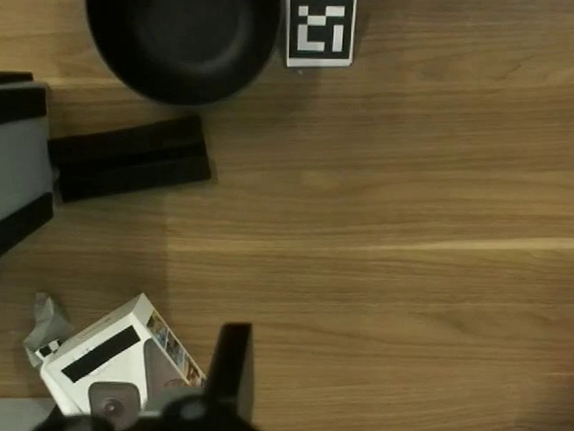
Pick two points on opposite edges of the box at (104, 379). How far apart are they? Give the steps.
Real size ~ 14.2 cm
Opposite edges: (59, 408), (175, 336)
Apparent size = sqrt((175 - 59)**2 + (408 - 336)**2) = 137 px
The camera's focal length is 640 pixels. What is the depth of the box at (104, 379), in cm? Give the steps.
Depth = focal length * real size / apparent size = 640 * 14.2 / 137 = 66.3 cm
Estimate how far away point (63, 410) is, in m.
0.687
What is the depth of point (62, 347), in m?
0.696
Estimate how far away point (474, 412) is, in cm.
77.4
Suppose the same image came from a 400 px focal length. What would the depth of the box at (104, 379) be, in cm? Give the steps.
Depth = focal length * real size / apparent size = 400 * 14.2 / 137 = 41.5 cm
